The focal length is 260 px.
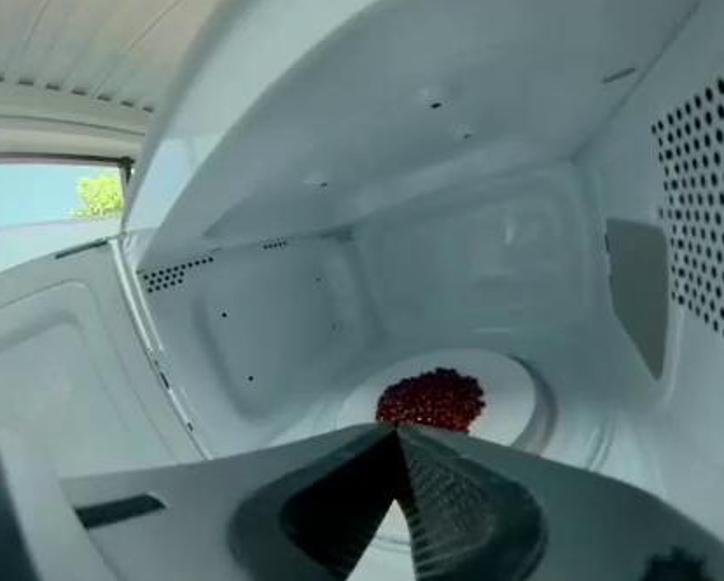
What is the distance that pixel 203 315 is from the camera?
0.201 metres

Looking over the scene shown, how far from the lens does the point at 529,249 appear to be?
24.6 centimetres

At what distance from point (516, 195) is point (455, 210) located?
7.0cm

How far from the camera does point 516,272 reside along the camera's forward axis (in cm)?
26.0

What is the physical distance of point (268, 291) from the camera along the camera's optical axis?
0.261m

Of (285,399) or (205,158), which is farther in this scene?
(285,399)

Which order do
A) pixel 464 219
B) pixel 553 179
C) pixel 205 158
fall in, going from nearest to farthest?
pixel 205 158 → pixel 553 179 → pixel 464 219

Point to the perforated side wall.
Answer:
(712, 223)

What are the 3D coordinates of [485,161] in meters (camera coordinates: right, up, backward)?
(0.108, 0.117, -0.207)

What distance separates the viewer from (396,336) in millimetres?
366

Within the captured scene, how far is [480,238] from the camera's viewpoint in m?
0.273

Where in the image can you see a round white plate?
(518, 410)

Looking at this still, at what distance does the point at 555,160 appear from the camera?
18.9cm

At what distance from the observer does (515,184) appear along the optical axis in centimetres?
23.4

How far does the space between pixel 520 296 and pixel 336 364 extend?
23.0cm

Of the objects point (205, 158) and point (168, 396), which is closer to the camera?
point (205, 158)

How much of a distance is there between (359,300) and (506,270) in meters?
0.192

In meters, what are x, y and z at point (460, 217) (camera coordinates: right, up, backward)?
(0.110, 0.083, -0.278)

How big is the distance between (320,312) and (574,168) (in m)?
0.317
